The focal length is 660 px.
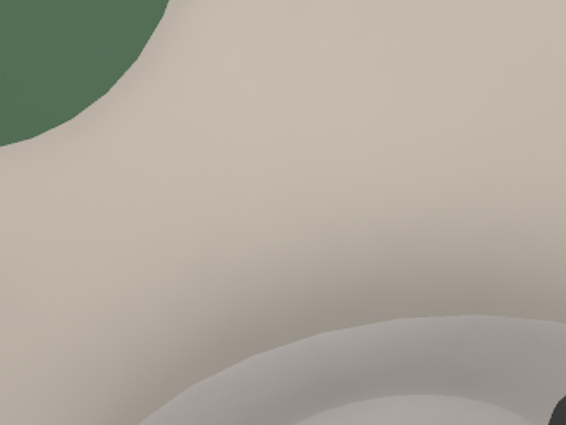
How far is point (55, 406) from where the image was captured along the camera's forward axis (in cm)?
17.2

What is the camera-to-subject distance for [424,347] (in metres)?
0.14

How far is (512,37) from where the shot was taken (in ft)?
0.42

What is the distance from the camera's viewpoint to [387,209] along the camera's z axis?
14.6cm

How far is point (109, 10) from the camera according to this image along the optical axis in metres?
0.12

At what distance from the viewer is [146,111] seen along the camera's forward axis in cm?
13.2

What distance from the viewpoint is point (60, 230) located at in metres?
0.14

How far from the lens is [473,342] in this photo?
14.4cm

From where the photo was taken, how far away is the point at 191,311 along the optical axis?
0.16 metres
